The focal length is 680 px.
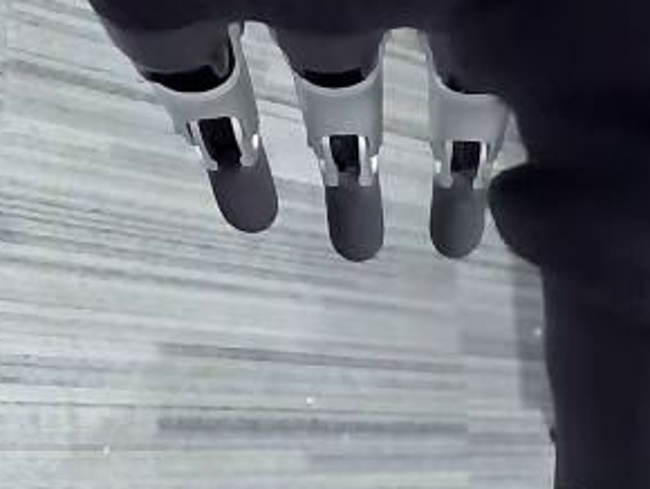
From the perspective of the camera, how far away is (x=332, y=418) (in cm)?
68.4

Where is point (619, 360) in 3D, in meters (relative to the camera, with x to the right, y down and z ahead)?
(0.026, 0.010, 0.056)

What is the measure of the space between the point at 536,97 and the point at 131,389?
0.619 metres

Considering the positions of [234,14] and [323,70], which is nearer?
[234,14]

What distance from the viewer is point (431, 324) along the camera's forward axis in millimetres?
764

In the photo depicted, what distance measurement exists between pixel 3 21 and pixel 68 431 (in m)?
0.361

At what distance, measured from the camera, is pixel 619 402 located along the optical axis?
57mm

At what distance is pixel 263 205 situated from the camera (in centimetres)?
19.0

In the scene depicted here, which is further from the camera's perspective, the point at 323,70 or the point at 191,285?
the point at 191,285

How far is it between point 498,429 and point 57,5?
603 mm

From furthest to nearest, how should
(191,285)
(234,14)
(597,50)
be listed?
(191,285) > (234,14) > (597,50)

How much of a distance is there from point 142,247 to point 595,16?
65.0 centimetres

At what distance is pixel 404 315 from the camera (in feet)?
2.474

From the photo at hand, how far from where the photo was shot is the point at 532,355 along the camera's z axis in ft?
2.646

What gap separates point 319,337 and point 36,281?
243 mm

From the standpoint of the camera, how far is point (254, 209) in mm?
190

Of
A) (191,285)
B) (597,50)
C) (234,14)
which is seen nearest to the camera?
(597,50)

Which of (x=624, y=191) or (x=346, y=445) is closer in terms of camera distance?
(x=624, y=191)

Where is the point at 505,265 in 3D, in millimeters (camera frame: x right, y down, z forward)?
(224, 24, 837)

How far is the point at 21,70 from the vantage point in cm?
69.3

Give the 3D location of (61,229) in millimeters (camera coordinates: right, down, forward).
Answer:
(-216, -7, 657)

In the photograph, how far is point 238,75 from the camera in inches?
5.39
